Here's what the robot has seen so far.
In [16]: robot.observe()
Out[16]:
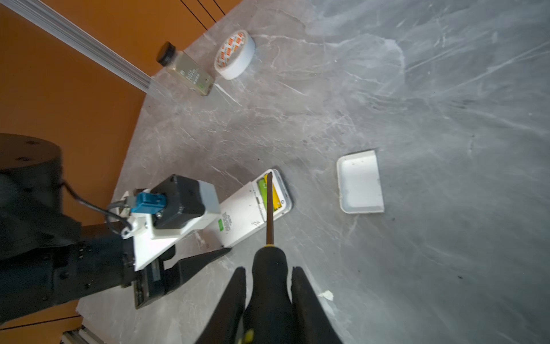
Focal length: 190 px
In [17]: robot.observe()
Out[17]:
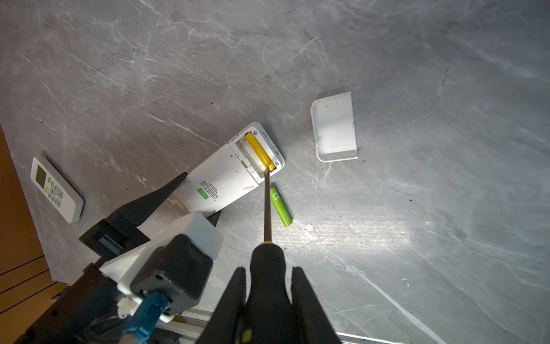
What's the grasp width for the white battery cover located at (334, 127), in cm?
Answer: 3.8 centimetres
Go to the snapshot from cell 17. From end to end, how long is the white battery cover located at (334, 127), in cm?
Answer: 5.8 centimetres
